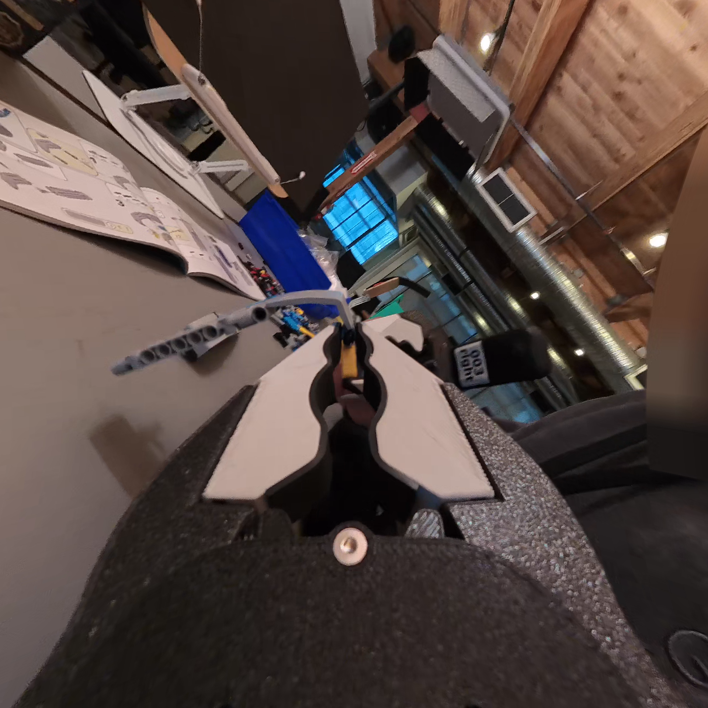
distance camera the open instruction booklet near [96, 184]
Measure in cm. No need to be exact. 26 cm
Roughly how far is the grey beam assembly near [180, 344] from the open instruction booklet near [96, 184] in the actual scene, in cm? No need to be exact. 24 cm
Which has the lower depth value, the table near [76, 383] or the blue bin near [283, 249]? the table
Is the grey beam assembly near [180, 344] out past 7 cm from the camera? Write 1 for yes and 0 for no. 1
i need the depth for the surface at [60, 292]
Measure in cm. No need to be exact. 18 cm
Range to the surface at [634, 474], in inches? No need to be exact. 9 in
